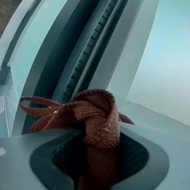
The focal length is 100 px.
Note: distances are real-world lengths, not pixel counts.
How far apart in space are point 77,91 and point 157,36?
0.183m

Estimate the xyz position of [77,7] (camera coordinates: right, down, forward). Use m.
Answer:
(-0.035, -0.152, 0.141)

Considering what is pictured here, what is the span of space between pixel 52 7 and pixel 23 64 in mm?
572

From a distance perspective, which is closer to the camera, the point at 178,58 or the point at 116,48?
the point at 178,58

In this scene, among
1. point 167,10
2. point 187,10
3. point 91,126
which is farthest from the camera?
point 167,10

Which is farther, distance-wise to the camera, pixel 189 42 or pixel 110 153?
pixel 189 42

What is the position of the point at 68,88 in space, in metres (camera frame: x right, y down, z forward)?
(-0.043, -0.009, 0.168)

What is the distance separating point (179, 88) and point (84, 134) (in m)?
0.150

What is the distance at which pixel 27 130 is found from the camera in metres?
0.187

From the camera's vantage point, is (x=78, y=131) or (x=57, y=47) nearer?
(x=78, y=131)

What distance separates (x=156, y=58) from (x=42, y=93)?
0.211 m

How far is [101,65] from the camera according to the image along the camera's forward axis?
17.8cm

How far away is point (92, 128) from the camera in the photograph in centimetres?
8.0

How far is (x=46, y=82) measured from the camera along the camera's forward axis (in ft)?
0.564

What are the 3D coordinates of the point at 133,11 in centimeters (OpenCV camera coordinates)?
(8.4, -18.1, 17.0)

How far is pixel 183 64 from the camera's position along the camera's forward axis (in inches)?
5.05

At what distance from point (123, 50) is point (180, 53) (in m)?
0.112

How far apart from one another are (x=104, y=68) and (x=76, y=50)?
0.061 meters

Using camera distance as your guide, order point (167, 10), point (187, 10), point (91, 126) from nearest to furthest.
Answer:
point (91, 126) < point (187, 10) < point (167, 10)

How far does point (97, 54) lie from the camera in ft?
0.558

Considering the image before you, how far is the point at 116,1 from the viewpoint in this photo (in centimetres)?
14.2

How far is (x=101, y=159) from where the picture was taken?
8.3cm

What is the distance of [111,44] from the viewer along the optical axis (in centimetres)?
17.1
